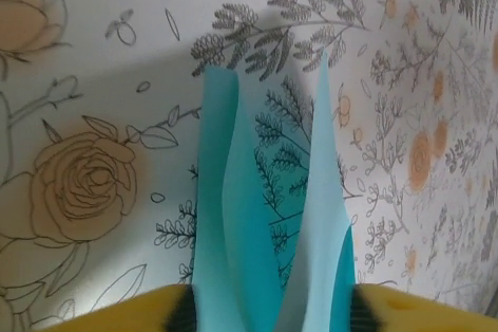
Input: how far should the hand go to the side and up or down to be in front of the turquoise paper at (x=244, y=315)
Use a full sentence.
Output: To center the turquoise paper at (x=244, y=315) on the tool axis, the gripper moves 0.009 metres to the left and 0.040 metres down.
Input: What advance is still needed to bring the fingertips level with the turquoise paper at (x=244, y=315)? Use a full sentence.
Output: The axial distance from the jaws to the turquoise paper at (x=244, y=315) is 0.033 metres.
